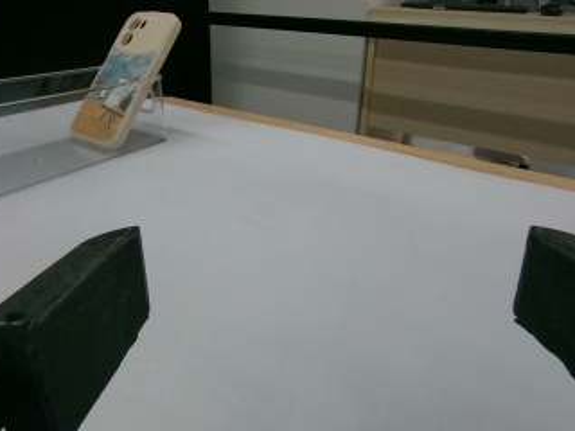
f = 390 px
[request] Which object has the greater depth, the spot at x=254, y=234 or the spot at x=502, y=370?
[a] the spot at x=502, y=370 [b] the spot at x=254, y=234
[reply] b
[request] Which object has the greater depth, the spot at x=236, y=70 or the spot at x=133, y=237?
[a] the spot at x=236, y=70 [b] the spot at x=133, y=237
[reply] a
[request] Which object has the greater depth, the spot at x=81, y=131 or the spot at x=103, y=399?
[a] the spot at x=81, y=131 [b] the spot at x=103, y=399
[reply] a
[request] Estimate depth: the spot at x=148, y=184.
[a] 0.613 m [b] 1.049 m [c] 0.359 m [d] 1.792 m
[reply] c
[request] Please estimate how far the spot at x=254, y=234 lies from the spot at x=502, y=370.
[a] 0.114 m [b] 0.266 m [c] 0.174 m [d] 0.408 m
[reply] c
